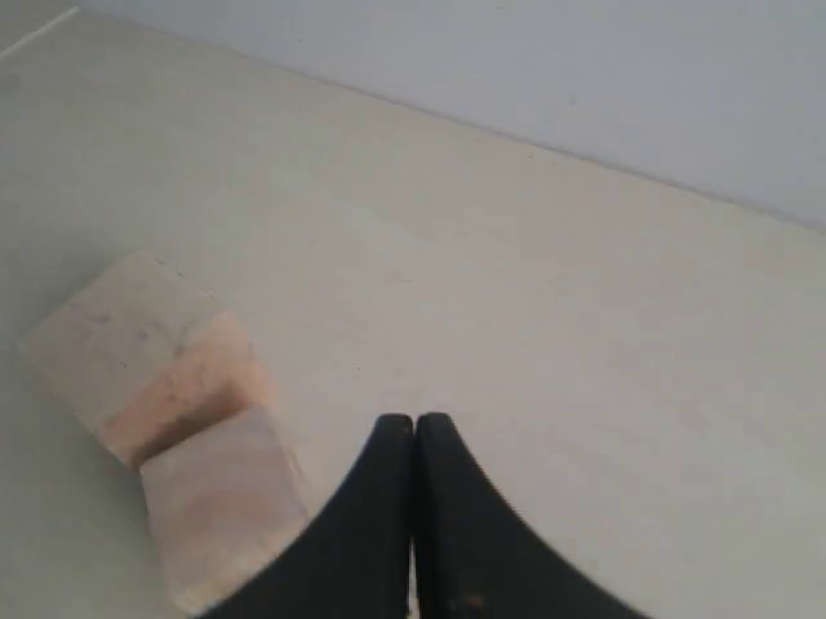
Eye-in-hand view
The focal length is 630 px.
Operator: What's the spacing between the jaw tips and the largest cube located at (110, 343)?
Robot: 23.1 centimeters.
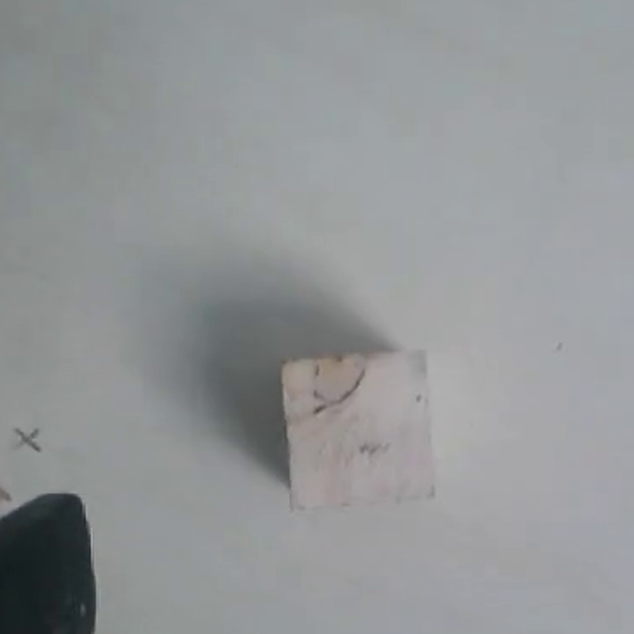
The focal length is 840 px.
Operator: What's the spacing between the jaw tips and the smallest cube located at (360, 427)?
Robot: 10.7 centimeters.
